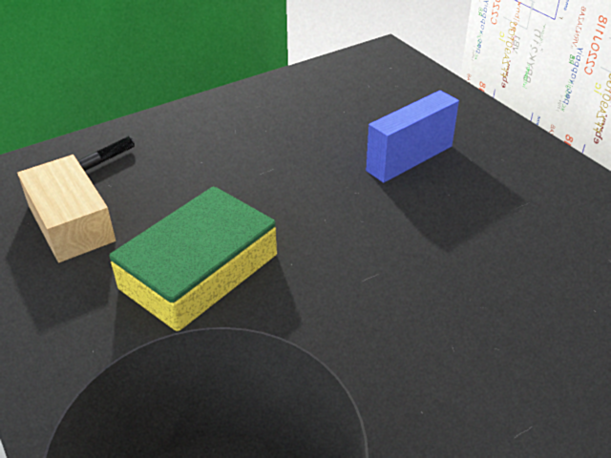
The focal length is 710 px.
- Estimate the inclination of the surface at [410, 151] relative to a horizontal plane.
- Roughly 90 deg.
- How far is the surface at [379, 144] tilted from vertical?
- Roughly 0 deg.
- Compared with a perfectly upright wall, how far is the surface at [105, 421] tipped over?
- Roughly 8 deg.
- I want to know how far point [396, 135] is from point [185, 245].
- Roughly 8 inches.
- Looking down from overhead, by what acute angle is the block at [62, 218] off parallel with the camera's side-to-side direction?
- Roughly 58 deg.
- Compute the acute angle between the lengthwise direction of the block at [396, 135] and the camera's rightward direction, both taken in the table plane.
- Roughly 39 deg.
